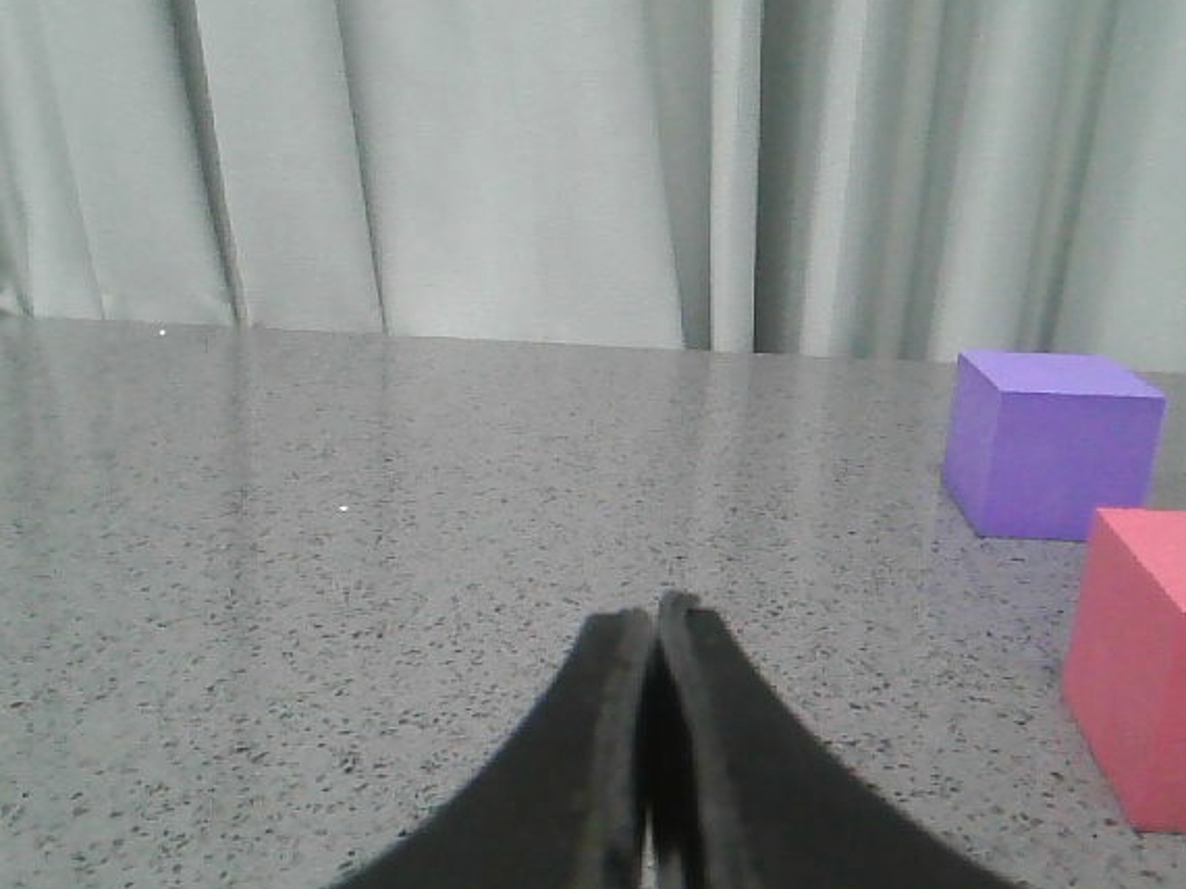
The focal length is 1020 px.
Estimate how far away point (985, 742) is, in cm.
27.3
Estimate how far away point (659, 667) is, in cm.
10.5
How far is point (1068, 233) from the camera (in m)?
0.66
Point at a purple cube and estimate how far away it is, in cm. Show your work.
Location: (1052, 433)
Opposite edges: (947, 440), (1156, 452)
Size in the image = √((1156 − 947)² + (452 − 440)²) = 209 px
True size ≈ 8.2 cm
Distance = focal length × true size ÷ size in the image = 1020 × 8.2 ÷ 209 = 40.0 cm
